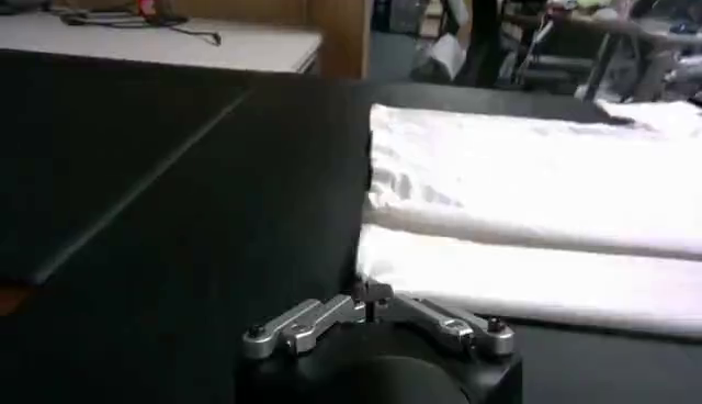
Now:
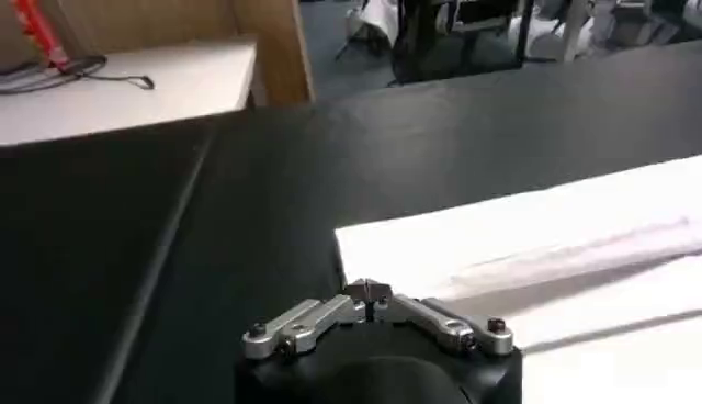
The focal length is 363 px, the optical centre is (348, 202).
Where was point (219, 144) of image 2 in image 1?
[263, 90]
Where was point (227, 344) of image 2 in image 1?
[213, 227]
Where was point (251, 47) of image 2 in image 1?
[317, 36]
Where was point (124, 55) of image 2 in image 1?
[204, 21]
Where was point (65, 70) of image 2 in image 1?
[149, 19]
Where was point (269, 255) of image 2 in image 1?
[278, 174]
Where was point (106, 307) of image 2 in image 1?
[115, 176]
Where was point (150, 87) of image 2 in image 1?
[217, 44]
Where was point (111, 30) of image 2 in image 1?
out of view
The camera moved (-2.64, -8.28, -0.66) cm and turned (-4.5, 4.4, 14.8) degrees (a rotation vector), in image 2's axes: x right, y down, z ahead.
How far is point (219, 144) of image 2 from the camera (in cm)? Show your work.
In image 1: (263, 90)
Lens distortion: small
Without the rotation = (263, 90) rotated by (4.5, -4.4, -14.8) degrees = (200, 86)
Parallax in y = 86 - 144 = -58 px
Pixels from centre = 86 - 202 = -116 px
Depth = (focal length * move down - pixels from centre * move ahead) / parallax = (363 * (-8.28) - (-116) * (-0.66)) / (-58) = (-3005.64 - 76.56) / (-58) = -3082.2 / (-58) = 53.1 cm
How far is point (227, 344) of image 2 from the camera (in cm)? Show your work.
In image 1: (213, 227)
Lens distortion: small
Without the rotation = (213, 227) rotated by (4.5, -4.4, -14.8) degrees = (189, 237)
Parallax in y = 237 - 344 = -107 px
Pixels from centre = 237 - 202 = 35 px
Depth = (focal length * move down - pixels from centre * move ahead) / parallax = (363 * (-8.28) - 35 * (-0.66)) / (-107) = (-3005.64 - (-23.1)) / (-107) = -2982.54 / (-107) = 27.9 cm
